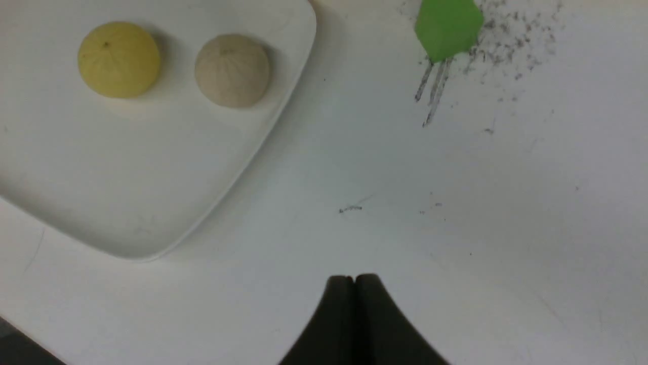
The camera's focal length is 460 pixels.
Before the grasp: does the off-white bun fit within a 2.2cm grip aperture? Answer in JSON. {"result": false}
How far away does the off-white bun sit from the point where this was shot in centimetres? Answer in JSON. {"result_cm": 31.1}
